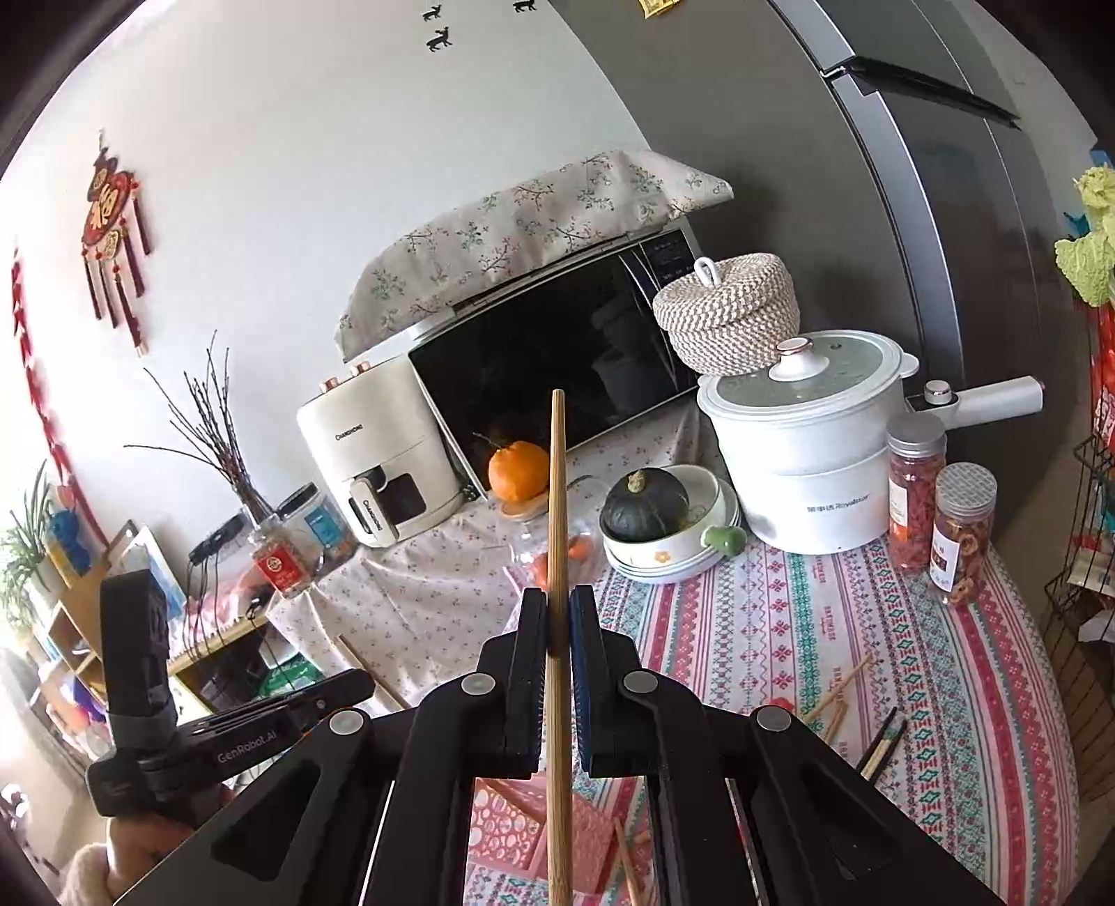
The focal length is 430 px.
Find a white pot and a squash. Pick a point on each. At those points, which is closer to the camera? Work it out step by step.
White pot: at (799, 429), depth: about 32.0 cm
Squash: at (648, 501), depth: about 46.5 cm
Comparison: 32.0 < 46.5
Closer: white pot
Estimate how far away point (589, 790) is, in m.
0.299
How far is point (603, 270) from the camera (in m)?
0.551
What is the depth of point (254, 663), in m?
0.787
